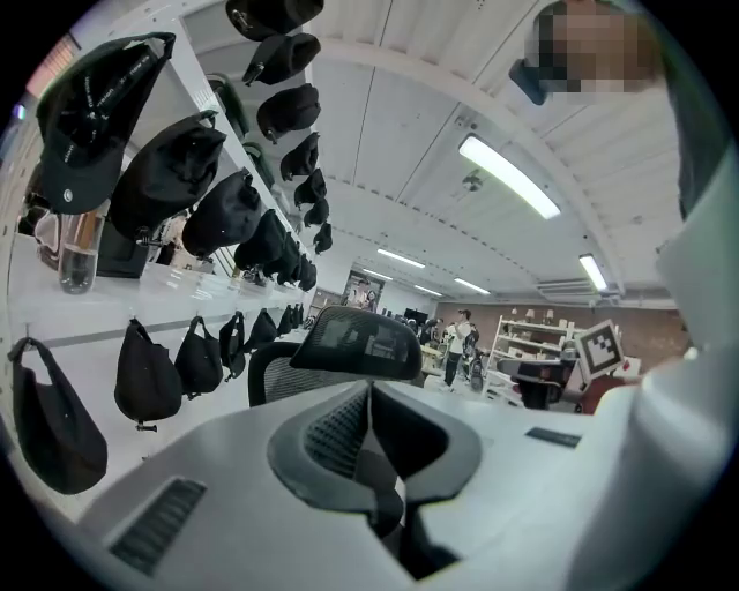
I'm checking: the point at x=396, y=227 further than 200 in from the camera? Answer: no
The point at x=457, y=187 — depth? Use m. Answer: I'd estimate 1.882 m.
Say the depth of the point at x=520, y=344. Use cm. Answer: The camera is 348.6 cm from the point at x=520, y=344.
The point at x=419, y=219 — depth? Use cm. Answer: Somewhere near 293.6 cm.
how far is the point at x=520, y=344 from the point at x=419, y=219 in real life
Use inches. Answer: Roughly 154.2 in in a straight line.
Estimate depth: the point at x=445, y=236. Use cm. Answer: I'd say 318.0 cm.
